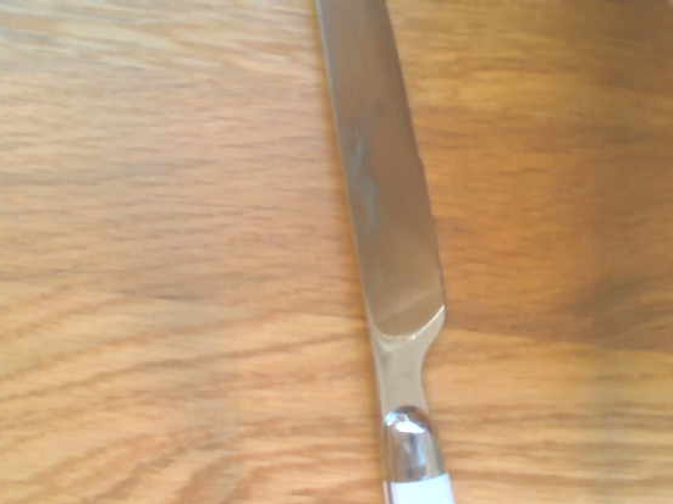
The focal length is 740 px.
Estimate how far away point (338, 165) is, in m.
0.160
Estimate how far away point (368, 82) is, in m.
0.160
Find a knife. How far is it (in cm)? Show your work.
Location: (381, 161)
Opposite edges: (364, 296), (441, 286)
Size in pixels = √((441 − 364)² + (296 − 286)²) = 78 px
Real size ≈ 1.7 cm
Distance from the camera = focal length × real size ÷ size in pixels = 740 × 1.7 ÷ 78 = 16.1 cm
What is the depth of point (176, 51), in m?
0.161
